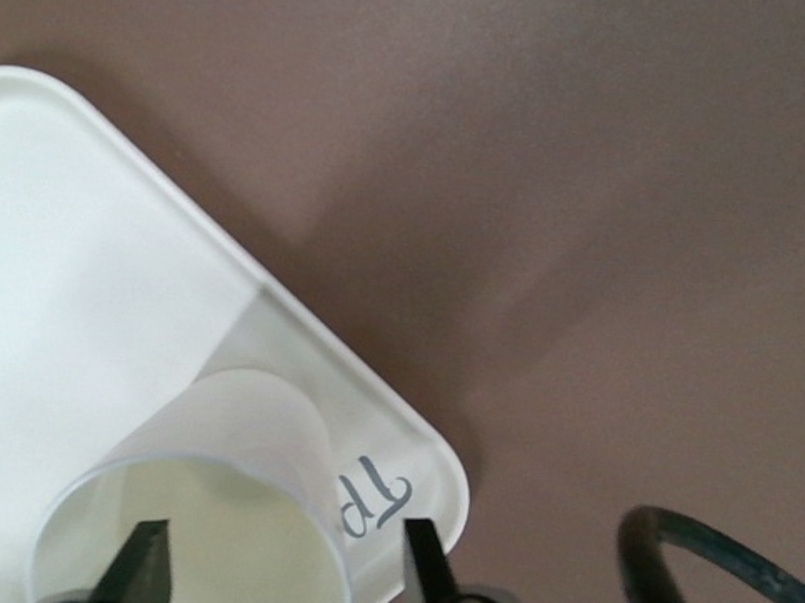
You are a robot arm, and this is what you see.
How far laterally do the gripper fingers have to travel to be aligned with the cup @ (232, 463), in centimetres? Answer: 1.1 cm to the left
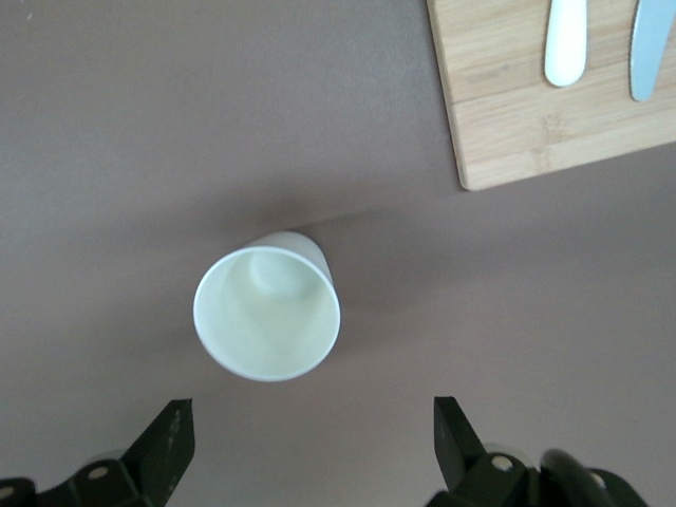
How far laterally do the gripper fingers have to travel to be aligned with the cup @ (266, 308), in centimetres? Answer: 3.9 cm to the left
